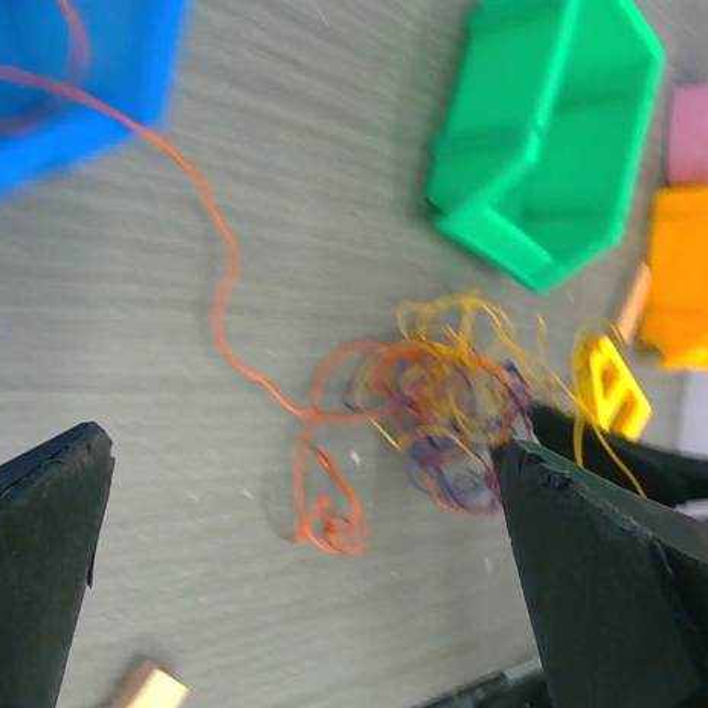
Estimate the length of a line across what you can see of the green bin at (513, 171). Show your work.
Actual size ≈ 13.4 cm
Edges: (448, 111), (638, 158)
Apparent size = √((638 - 448)² + (158 - 111)²) = 196 px
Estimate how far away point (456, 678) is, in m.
0.514
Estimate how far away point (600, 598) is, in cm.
9.6
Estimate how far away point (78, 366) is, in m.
0.294
